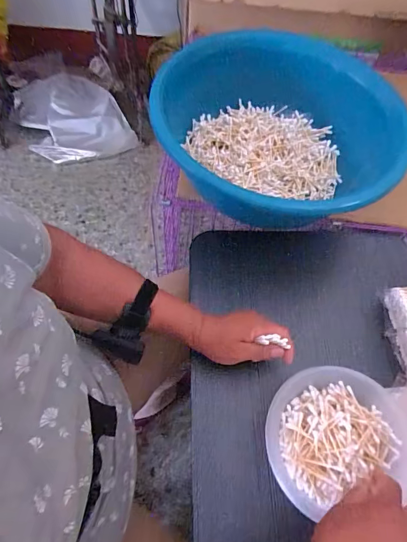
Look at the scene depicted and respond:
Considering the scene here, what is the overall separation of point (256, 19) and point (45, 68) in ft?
2.822

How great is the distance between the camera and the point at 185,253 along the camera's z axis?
3.978 ft

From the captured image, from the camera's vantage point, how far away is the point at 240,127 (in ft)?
2.143

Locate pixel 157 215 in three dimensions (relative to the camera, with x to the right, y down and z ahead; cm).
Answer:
(-15.1, -18.4, 119.4)

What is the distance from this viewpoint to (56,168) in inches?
49.73

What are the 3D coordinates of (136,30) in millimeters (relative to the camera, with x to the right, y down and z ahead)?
(-233, -838, 1255)

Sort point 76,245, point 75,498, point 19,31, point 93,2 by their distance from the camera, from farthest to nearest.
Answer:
point 19,31 → point 93,2 → point 76,245 → point 75,498

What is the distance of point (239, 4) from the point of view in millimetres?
774

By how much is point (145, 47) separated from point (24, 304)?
4.362ft

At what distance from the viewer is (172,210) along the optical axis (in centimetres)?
119.4

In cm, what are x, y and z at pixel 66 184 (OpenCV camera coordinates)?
(-46.9, -29.7, 123.2)

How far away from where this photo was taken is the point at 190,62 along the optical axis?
2.209ft

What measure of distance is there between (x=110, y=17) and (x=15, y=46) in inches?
14.46

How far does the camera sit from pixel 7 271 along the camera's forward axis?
26.3 cm

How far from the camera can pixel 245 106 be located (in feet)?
2.342

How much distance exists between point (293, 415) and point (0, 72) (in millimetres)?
1466

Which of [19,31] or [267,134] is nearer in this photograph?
[267,134]

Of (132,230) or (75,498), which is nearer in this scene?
(75,498)

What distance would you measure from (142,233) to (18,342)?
37.71 inches

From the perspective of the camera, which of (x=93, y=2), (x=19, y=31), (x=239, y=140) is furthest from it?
(x=19, y=31)

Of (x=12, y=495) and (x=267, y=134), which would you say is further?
(x=267, y=134)

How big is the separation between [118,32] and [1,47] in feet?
1.373

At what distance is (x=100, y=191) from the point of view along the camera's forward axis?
1.225 m
